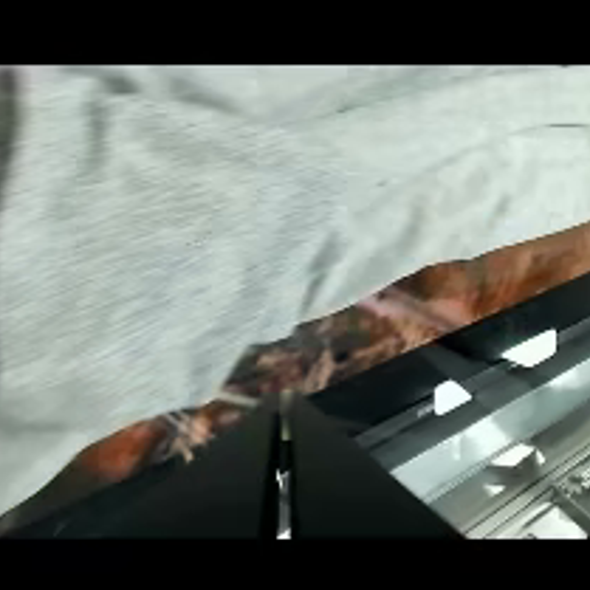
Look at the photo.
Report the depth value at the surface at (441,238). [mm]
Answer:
439 mm
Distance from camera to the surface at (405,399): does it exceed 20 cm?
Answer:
yes
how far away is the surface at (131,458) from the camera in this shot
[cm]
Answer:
34.3 cm
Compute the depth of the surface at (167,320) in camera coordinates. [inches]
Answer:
13.0 in
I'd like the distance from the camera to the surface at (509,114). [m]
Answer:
0.451 m
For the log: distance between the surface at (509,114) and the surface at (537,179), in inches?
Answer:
2.4 in
